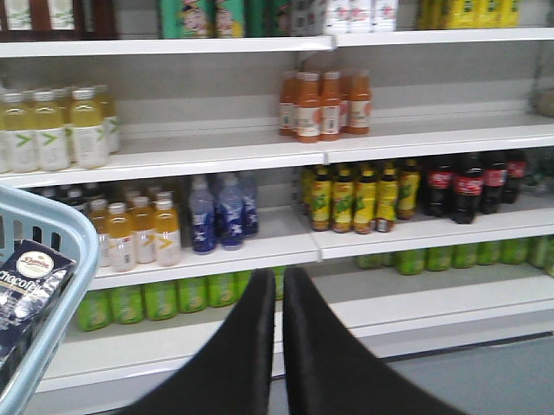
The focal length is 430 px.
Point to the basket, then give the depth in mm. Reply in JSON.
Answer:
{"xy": [74, 233], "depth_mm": 346}

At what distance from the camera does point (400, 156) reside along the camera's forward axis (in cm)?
121.1

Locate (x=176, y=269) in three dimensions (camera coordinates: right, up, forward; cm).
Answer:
(-27.3, -21.0, 118.6)

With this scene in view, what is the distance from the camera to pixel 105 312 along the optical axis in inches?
51.25

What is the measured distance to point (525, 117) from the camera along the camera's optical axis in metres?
1.507

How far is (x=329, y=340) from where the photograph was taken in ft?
0.264

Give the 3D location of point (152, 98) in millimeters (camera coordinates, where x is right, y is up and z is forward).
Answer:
(-366, 285, 1291)

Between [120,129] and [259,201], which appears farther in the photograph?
[259,201]

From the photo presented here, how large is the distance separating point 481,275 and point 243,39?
3.873 ft

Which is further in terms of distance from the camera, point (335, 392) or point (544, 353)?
point (544, 353)

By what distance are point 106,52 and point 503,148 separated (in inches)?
43.56

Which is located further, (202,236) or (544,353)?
(544,353)

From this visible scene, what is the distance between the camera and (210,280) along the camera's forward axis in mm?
1345

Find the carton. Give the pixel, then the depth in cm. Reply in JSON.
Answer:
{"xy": [30, 286], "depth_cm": 29.7}

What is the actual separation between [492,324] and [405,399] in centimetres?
158.6

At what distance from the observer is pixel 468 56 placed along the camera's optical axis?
1.435m

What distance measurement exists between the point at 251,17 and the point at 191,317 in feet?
2.997

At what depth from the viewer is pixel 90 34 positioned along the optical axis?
104.4 cm

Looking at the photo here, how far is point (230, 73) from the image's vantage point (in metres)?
1.308
